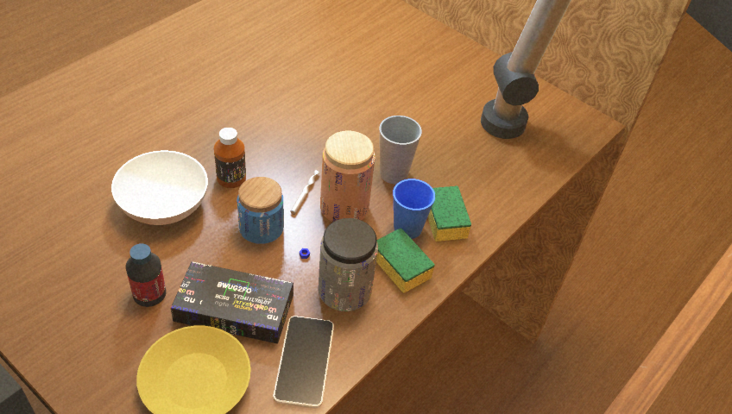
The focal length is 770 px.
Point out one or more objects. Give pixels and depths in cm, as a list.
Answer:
- bottle [145, 276]: 116.0 cm
- sponge [403, 260]: 126.9 cm
- bowl [160, 187]: 137.8 cm
- jar [261, 210]: 125.0 cm

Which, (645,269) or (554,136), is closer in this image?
(554,136)

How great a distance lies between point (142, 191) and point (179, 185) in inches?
2.48

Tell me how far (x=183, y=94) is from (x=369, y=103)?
37.5 centimetres

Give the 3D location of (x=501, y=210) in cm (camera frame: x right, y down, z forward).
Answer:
(24.8, 0.6, 141.3)

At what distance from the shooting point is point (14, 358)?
1138 mm

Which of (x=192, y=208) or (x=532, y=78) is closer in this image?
(x=192, y=208)

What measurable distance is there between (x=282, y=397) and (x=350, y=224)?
274 millimetres

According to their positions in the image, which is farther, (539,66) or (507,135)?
(539,66)

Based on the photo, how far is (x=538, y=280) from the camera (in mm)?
2051

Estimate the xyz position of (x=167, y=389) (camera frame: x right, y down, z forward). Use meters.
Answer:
(-0.288, 0.264, 1.120)

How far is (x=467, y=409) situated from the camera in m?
2.059

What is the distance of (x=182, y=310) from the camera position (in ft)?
3.845

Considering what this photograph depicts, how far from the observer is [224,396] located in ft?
3.660

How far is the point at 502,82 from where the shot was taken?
1.457 meters

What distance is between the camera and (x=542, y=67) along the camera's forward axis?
1.664 metres

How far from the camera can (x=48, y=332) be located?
1171 mm

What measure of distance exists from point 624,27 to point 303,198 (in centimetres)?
69.7
